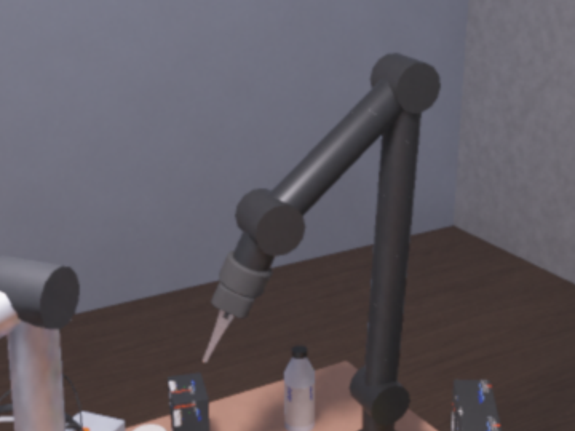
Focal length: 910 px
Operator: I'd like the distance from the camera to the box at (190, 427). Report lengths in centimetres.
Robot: 154 cm.
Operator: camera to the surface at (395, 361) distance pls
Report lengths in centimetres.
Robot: 154 cm.
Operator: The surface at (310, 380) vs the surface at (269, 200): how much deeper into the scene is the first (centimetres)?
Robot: 36 cm.
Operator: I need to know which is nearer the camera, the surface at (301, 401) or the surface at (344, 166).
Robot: The surface at (344, 166).
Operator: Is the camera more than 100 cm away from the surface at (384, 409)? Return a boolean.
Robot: True
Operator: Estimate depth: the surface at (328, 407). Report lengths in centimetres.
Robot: 179 cm.
